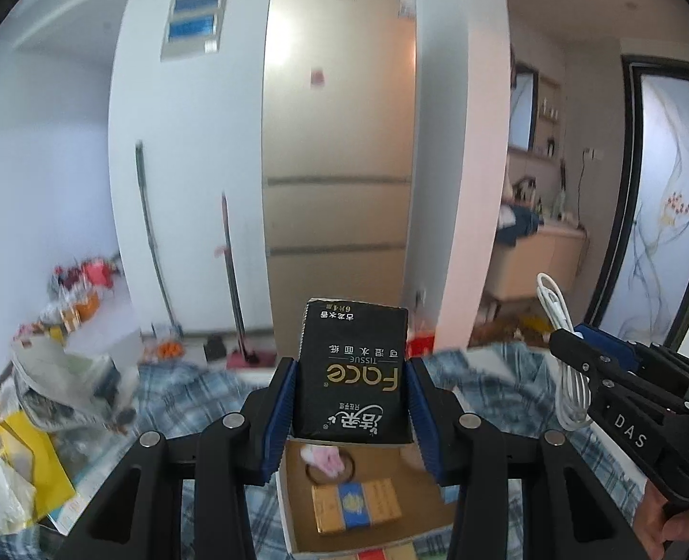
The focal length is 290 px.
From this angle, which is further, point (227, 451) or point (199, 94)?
point (199, 94)

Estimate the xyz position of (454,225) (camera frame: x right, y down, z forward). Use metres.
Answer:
(0.475, -0.239, 1.196)

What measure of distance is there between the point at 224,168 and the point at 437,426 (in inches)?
59.07

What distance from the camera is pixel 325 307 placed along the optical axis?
0.128 m

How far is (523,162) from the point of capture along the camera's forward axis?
1.545 m

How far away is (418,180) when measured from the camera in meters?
1.496

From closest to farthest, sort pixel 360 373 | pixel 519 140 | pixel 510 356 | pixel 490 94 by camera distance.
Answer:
pixel 360 373
pixel 510 356
pixel 490 94
pixel 519 140

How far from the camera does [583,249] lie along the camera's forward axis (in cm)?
137.8

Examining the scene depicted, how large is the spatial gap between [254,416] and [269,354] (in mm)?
1463

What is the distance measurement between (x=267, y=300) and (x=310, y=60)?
1254 millimetres

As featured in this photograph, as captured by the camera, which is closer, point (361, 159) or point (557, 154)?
point (361, 159)

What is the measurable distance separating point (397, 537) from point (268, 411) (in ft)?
0.862

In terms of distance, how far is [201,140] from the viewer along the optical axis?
1.214m

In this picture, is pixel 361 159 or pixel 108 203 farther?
pixel 108 203

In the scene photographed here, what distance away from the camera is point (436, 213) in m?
1.340

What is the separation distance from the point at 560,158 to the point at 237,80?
212.4 cm

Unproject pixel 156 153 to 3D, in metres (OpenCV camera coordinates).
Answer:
(-0.962, -0.655, 1.179)

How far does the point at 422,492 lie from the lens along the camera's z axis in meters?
0.258

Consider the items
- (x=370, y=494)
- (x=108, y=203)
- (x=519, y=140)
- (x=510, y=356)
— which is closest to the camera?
(x=370, y=494)

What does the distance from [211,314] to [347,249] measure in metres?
1.024

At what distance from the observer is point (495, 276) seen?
140.6 cm

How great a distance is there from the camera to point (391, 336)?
0.398 feet

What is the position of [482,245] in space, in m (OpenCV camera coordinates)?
(0.639, -0.165, 1.255)
